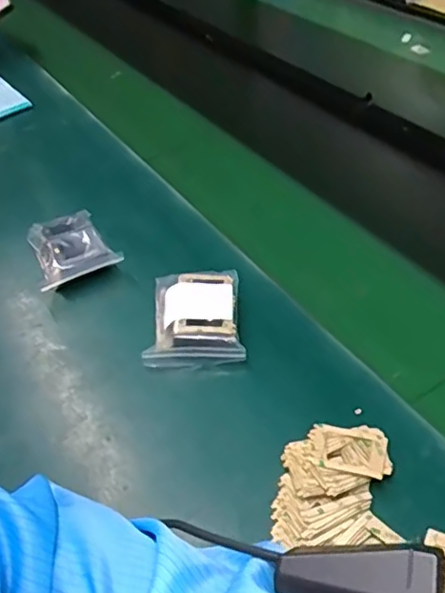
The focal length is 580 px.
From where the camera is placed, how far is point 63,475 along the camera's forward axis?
45.4cm

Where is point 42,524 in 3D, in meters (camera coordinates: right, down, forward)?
(-0.098, 0.124, 0.306)

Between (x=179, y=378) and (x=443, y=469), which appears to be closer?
(x=443, y=469)

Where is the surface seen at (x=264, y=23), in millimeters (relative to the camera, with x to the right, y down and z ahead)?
(95, -625, 1367)

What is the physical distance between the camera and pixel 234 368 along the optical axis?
0.506 meters

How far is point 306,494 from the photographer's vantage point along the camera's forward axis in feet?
1.349

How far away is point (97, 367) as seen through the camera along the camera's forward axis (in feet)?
1.707

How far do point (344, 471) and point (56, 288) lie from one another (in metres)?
0.342

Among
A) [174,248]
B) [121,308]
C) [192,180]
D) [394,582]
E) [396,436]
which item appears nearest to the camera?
[394,582]

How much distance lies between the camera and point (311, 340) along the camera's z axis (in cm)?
52.8

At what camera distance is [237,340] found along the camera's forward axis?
1.658 feet

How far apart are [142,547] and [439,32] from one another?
0.975 m

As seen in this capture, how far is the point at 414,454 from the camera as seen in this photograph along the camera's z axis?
0.433 metres

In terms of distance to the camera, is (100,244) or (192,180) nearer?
(100,244)

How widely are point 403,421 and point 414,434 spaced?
1.3 cm

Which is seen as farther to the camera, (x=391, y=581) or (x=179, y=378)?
(x=179, y=378)

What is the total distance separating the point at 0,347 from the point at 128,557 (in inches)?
12.50

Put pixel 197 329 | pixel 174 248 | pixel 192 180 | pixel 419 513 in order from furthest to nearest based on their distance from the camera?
1. pixel 192 180
2. pixel 174 248
3. pixel 197 329
4. pixel 419 513

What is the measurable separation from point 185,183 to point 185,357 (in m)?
1.361

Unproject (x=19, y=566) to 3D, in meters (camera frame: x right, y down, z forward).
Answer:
(-0.105, 0.140, 0.290)

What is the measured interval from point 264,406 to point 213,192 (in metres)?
1.317

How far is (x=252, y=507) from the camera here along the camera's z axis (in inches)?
16.45

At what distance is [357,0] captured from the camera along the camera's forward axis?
1.152m
